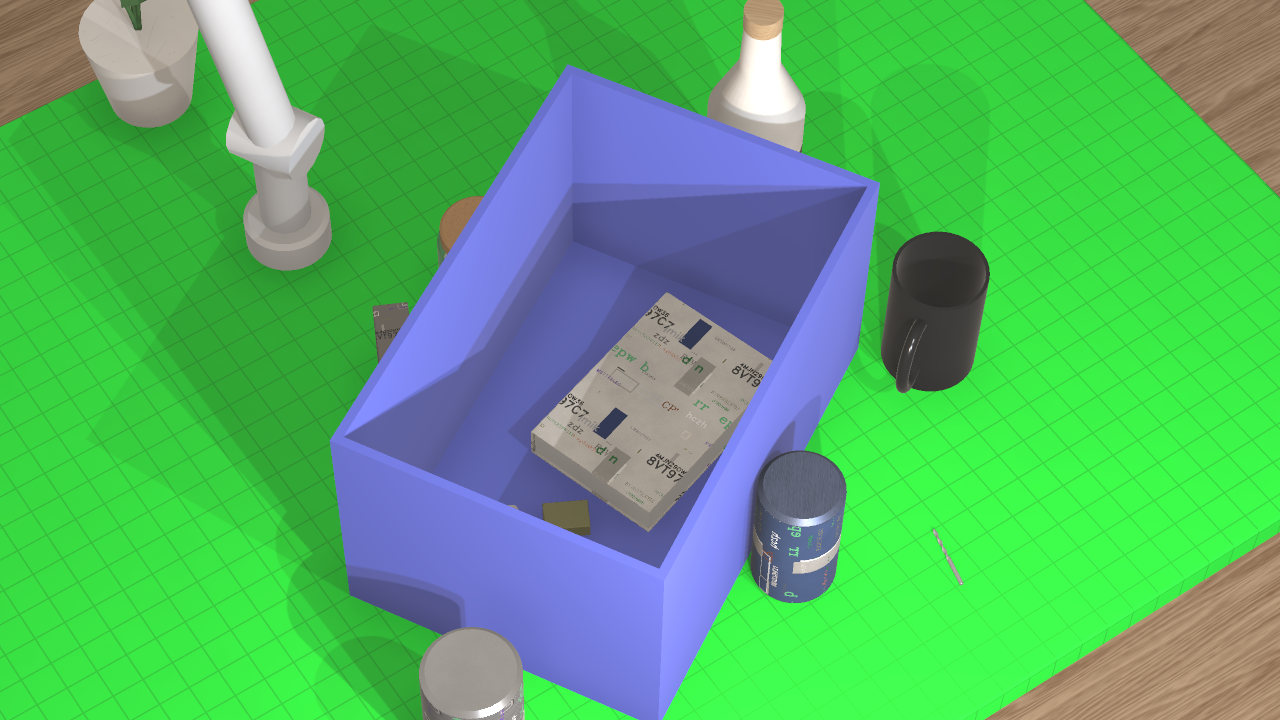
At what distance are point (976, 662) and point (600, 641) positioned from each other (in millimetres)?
302

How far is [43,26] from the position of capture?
12.235 feet

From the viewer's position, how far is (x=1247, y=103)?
369.0cm

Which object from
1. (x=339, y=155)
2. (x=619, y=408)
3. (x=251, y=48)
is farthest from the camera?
(x=339, y=155)

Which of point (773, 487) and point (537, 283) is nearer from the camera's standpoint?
point (773, 487)

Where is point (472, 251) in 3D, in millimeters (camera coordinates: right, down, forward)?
(-125, -81, 2270)

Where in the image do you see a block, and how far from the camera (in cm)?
(568,516), 235.2 cm

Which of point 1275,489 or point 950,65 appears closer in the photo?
point 1275,489

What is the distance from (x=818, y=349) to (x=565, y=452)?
0.714 feet

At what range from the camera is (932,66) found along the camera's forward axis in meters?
2.630

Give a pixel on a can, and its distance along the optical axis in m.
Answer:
(797,526), 2.233 m

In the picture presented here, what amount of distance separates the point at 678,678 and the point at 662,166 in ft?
1.319

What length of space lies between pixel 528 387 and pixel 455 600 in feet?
0.794

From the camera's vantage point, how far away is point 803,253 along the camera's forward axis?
238.4 centimetres

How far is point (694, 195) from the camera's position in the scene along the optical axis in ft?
7.837

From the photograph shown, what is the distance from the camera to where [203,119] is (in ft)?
8.483

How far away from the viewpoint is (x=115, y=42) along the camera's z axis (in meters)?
2.516

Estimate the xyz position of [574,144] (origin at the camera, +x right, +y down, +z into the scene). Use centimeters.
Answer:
(-5.2, -17.0, 240.8)

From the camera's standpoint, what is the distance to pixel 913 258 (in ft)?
7.897
